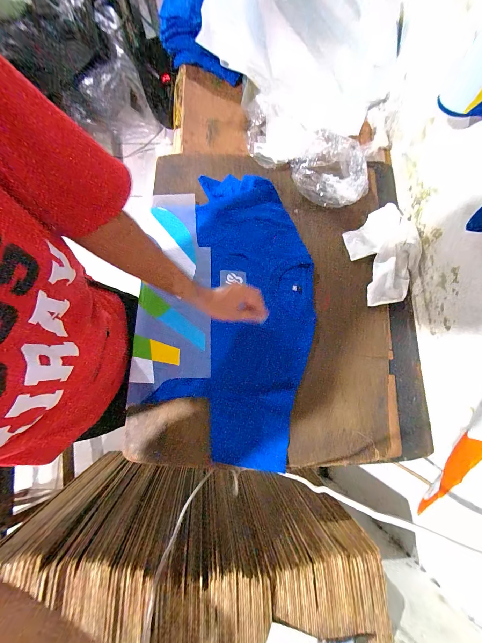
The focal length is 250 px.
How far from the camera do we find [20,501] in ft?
3.19

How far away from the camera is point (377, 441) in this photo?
0.57m

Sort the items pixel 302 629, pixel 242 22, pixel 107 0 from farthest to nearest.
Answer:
pixel 107 0 → pixel 242 22 → pixel 302 629

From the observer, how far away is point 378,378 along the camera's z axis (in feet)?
1.96

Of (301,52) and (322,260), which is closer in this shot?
(322,260)

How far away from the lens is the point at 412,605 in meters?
0.53

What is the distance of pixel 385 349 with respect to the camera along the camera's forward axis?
605mm

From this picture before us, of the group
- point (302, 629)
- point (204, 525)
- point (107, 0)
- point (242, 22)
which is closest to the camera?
point (302, 629)

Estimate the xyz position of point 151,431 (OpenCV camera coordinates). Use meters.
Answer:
(-0.195, 0.240, 0.553)

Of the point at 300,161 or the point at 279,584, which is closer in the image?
the point at 279,584

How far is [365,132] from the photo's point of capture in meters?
0.74

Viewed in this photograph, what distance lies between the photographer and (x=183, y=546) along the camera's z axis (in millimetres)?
552

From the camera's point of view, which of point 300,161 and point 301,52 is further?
point 301,52

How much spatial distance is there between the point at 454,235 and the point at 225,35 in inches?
35.13

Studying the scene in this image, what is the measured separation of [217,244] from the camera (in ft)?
2.14

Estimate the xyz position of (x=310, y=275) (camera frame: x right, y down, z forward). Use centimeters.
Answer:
(17.3, -11.4, 63.2)

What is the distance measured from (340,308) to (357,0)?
0.97 metres

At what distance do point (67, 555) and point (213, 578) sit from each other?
11.65 inches

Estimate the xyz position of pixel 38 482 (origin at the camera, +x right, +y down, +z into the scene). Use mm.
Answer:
(-946, 752, 1184)

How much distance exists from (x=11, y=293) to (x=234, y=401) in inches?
17.55

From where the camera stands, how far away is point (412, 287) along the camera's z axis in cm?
64.1

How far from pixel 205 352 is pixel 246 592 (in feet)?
1.47

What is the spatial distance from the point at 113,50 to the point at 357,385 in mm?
2142
